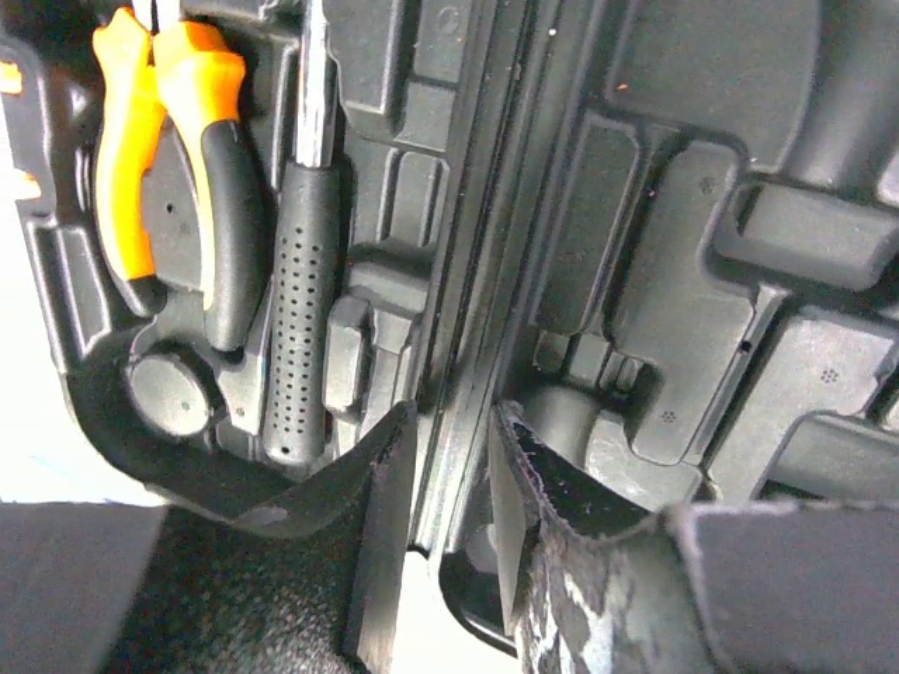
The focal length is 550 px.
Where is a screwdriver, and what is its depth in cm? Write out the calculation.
Location: (306, 238)
Endpoints: (277, 231), (338, 236)
Size in pixels = sqrt((338 - 277)**2 + (236 - 231)**2) = 61 px
True size ~ 1.8 cm
Depth = focal length * true size / size in pixels = 550 * 1.8 / 61 = 16.2 cm
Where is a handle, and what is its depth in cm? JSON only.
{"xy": [198, 73], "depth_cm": 14.1}
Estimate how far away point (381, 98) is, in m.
0.130
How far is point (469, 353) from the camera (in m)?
0.143
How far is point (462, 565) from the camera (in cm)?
18.6
